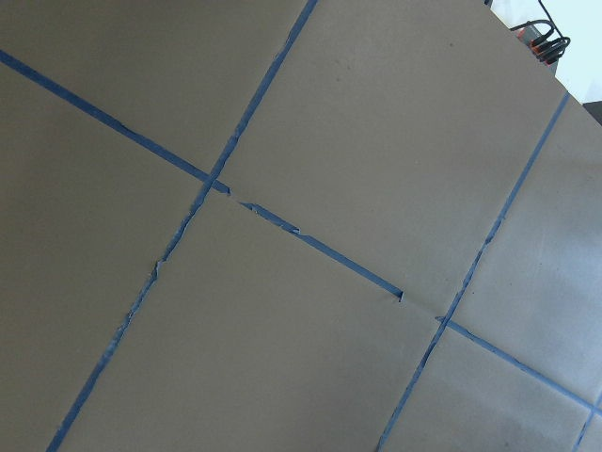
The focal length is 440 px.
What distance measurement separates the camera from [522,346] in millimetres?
701

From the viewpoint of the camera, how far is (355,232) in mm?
568

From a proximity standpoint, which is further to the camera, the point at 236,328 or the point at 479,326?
the point at 479,326

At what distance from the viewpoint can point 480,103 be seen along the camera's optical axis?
0.614 m

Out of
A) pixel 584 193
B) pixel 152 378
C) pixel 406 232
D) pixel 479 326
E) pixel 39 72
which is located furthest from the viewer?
pixel 584 193

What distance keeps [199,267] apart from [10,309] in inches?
7.50

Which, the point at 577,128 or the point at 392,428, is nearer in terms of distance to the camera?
the point at 392,428

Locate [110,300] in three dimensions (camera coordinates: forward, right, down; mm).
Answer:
(471, -206, 78)

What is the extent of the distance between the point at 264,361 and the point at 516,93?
516mm

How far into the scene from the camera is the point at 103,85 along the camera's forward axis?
0.445 m

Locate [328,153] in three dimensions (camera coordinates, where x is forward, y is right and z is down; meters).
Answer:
(0.542, 0.034, -0.092)

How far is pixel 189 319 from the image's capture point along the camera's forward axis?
0.505 metres

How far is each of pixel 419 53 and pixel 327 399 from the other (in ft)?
1.546

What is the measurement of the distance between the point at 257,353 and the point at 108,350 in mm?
169

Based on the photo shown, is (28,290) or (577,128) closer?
(28,290)

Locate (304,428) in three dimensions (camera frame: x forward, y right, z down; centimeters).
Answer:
(57.6, 0.4, 26.3)

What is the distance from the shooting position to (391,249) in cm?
59.1

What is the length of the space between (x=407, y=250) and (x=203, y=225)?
279 millimetres

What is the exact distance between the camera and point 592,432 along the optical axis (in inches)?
31.14

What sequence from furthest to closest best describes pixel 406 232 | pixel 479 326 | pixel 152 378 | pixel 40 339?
pixel 479 326, pixel 406 232, pixel 152 378, pixel 40 339

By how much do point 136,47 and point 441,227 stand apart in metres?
0.443

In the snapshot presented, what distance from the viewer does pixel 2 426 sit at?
0.448 meters

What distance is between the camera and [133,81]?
45.4 centimetres
